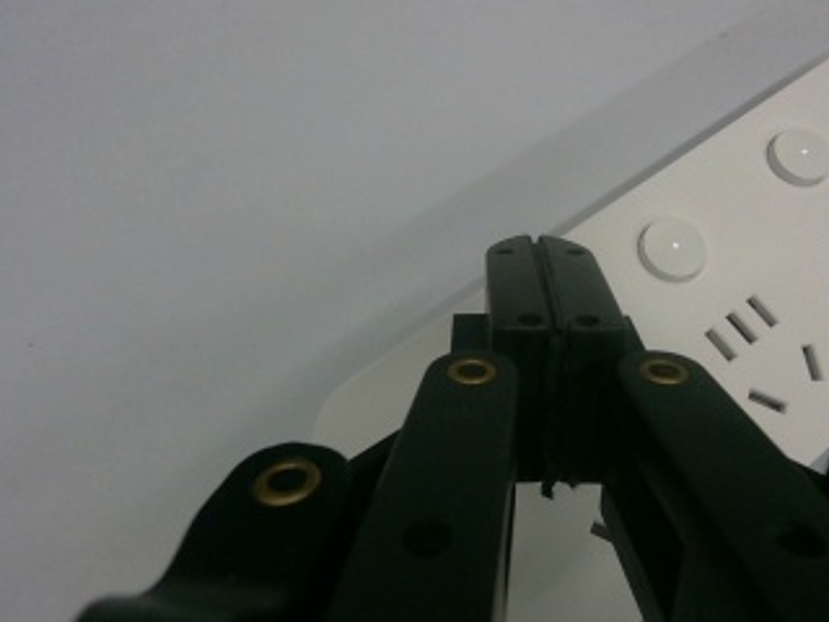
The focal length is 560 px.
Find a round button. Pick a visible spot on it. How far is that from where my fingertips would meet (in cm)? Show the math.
Where the fingertips would meet: pixel (519, 286), depth ≈ 10.8 cm
Round button: pixel (672, 242), depth ≈ 12.3 cm
Forward = object depth - fingertip depth = 12.3 - 10.8 = 1.5 cm
Right of the fingertips ≈ 3.4 cm
Down from the fingertips ≈ -1.0 cm
Straight-line distance = √(forward² + right² + down²) = √(1.5² + 3.4² + (-1.0)²) = 3.8 cm
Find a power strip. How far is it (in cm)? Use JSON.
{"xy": [812, 247], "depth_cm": 12.6}
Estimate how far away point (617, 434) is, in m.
0.077
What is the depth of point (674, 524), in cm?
6.1
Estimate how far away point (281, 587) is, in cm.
4.9
